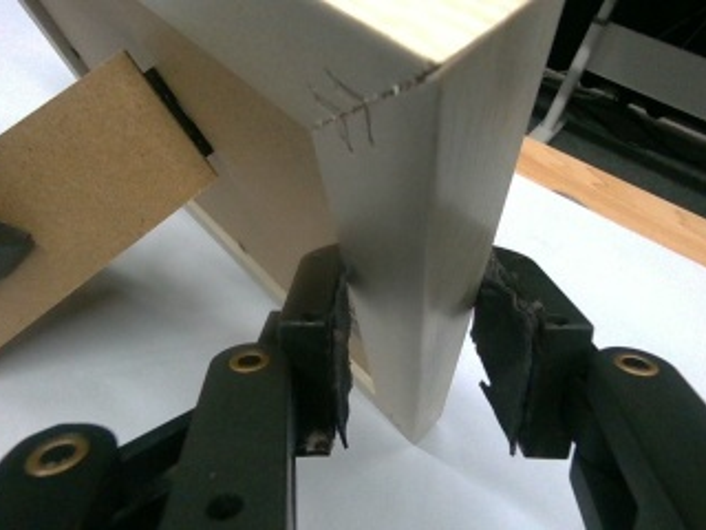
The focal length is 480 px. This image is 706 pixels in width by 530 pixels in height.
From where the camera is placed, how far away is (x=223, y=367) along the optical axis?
0.069 m

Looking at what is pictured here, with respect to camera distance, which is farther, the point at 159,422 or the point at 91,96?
the point at 159,422

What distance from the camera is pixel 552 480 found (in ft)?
0.687

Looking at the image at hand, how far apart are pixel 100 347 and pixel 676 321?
320mm

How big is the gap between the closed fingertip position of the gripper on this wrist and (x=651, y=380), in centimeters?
5.7

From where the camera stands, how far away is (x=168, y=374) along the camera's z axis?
0.717ft

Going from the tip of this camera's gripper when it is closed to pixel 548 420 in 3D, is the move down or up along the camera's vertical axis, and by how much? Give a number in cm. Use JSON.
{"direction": "down", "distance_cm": 1.9}

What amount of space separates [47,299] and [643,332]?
0.982 ft

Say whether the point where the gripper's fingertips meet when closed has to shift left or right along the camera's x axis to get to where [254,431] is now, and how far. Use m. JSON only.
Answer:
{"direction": "left", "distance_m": 0.023}

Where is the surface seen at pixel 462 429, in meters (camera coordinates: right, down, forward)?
(0.051, 0.076, 0.220)

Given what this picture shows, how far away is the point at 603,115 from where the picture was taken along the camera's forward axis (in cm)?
176.1

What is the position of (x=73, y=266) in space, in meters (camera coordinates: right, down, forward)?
(-0.094, 0.000, 0.164)

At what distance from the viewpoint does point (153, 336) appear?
0.754ft

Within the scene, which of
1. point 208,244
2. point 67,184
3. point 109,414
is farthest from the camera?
point 208,244

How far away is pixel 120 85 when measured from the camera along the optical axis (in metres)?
0.127

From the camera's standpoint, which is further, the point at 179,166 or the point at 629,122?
the point at 629,122

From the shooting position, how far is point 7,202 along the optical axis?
150 mm

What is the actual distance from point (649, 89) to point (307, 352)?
177.0 cm

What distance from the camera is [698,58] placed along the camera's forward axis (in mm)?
1357

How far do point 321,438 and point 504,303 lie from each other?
0.131 ft

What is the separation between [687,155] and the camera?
1.676 metres

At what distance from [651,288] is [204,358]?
275mm

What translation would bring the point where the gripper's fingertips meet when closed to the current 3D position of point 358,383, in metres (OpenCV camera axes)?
(-0.009, 0.048, 0.110)

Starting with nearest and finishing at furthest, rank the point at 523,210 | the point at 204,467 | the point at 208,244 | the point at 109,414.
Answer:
the point at 204,467, the point at 109,414, the point at 208,244, the point at 523,210

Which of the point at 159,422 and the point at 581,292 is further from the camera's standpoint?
the point at 581,292

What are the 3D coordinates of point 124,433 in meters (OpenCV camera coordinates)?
(-0.094, 0.069, 0.198)

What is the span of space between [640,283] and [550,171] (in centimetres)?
14.5
